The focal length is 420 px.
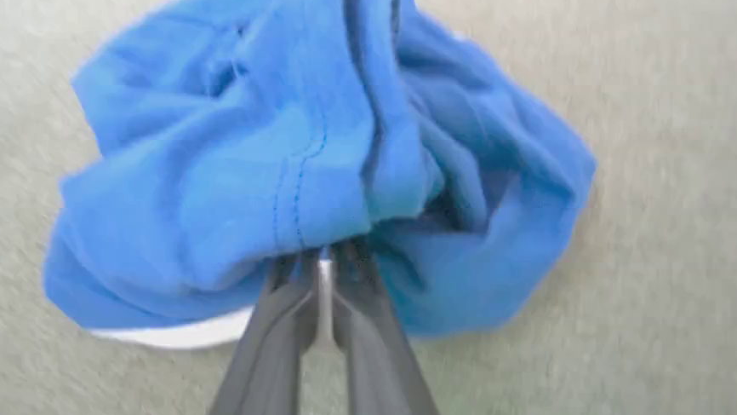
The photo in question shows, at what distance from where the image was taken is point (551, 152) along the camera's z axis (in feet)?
0.482

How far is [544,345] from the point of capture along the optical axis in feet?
0.516

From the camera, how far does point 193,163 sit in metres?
0.108

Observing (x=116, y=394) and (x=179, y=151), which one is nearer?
(x=179, y=151)

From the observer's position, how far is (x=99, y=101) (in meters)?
0.143

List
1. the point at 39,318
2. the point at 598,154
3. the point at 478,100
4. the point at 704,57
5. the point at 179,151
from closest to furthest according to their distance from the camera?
the point at 179,151 → the point at 478,100 → the point at 39,318 → the point at 598,154 → the point at 704,57

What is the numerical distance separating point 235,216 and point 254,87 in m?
0.036

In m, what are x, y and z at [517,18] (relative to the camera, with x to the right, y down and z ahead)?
(0.087, -0.111, 0.249)

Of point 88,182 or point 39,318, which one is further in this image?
point 39,318

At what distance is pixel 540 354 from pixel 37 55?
30.7 cm

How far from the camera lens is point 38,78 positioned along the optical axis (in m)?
0.217

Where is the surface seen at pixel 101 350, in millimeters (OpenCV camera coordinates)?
(-102, 55, 154)

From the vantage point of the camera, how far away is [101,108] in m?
0.141

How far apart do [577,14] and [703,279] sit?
6.49 inches

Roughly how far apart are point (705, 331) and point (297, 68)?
16.8cm

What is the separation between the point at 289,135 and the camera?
9.9 centimetres

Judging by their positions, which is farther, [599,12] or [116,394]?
[599,12]

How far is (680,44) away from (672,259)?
14.0 centimetres

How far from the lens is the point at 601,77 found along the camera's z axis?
0.730 feet

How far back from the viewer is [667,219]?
182 millimetres

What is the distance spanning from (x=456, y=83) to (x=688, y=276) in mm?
116

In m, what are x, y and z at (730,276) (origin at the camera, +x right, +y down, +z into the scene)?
(0.136, 0.026, 0.171)

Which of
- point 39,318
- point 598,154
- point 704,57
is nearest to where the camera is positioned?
point 39,318
